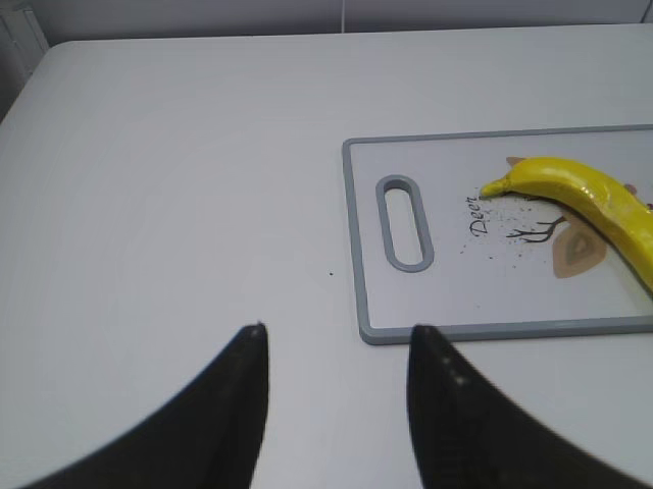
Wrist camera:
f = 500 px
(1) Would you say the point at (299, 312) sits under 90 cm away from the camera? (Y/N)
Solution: Y.
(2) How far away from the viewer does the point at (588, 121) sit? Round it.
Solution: 54 cm, roughly.
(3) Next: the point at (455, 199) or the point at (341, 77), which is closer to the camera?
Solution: Looks like the point at (455, 199).
